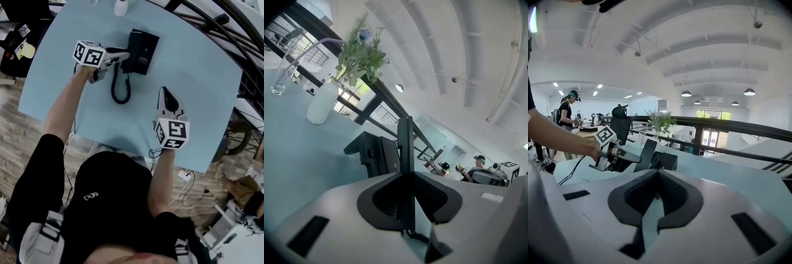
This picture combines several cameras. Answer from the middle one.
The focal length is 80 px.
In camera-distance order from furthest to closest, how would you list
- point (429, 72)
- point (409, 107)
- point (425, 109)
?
point (409, 107) → point (425, 109) → point (429, 72)

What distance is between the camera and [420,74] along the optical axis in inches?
135.90

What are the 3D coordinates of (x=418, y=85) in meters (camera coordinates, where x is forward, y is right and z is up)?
(4.335, 1.305, 2.972)

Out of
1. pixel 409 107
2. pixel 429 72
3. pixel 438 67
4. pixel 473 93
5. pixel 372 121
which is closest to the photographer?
pixel 372 121

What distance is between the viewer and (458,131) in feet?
8.643

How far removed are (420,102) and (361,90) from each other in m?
5.389

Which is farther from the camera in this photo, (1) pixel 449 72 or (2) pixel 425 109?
(2) pixel 425 109

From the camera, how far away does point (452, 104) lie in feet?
10.028

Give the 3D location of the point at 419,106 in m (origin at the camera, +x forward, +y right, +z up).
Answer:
(4.256, 1.339, 1.504)

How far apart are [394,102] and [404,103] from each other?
4970mm

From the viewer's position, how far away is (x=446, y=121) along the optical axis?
119.86 inches

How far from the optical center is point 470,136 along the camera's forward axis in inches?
88.66

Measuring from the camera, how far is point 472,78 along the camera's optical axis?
5.122ft

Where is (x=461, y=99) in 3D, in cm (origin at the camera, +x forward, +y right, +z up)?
(260.9, 288.0, 149.1)

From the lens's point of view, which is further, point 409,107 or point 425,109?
point 409,107

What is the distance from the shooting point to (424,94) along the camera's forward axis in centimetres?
427.5

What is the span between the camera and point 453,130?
2.757 meters

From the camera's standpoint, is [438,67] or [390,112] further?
[390,112]

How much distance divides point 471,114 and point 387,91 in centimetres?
381.8

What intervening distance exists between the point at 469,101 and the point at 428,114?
2.098 meters

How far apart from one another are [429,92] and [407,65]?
201.3cm

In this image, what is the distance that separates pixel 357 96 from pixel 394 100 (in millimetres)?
7539

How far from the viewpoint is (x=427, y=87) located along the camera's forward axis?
158.39 inches
